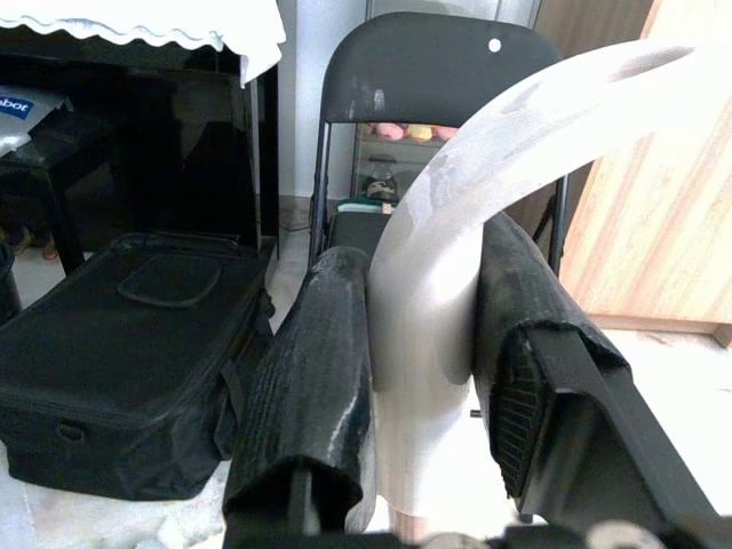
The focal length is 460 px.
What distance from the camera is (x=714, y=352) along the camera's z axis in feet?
3.912

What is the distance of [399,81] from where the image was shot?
0.737m

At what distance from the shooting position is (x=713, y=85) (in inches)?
2.52

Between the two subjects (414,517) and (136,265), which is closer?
(414,517)

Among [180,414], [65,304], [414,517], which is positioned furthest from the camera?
[65,304]

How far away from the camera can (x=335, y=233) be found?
773 mm

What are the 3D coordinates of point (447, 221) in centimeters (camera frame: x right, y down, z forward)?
(1.1, -0.7, 6.2)

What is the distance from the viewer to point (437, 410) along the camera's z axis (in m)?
0.084

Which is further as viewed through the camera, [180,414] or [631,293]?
[631,293]

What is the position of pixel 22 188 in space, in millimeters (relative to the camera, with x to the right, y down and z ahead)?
(-629, -154, 830)

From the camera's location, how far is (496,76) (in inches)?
29.64

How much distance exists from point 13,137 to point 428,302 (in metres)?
0.982

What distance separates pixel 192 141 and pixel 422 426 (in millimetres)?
1049

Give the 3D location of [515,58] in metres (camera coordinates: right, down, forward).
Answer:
(0.246, -0.352, 0.751)

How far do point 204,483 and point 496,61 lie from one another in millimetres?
871

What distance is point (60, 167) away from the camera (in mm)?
834

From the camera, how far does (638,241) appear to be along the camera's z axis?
3.396 ft

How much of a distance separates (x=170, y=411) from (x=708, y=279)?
3.913ft

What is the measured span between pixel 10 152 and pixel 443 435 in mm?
973

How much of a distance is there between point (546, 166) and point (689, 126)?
1.083 metres

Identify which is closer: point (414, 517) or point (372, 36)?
point (414, 517)

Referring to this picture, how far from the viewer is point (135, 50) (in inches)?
29.32

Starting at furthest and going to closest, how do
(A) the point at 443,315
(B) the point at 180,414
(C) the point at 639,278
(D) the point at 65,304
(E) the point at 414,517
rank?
1. (C) the point at 639,278
2. (D) the point at 65,304
3. (B) the point at 180,414
4. (E) the point at 414,517
5. (A) the point at 443,315
